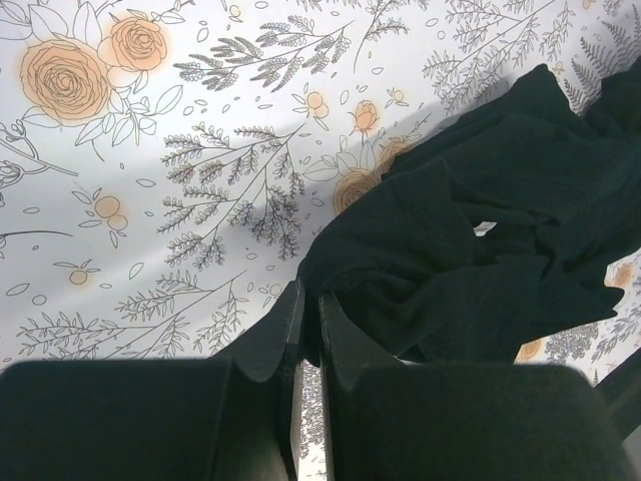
the spot at column 233, row 293 distance to camera = 25.4 cm.
the spot at column 361, row 37 depth from viewpoint = 25.3 cm.
nearest pick (the spot at column 480, row 76, the spot at column 261, row 111) = The spot at column 261, row 111.
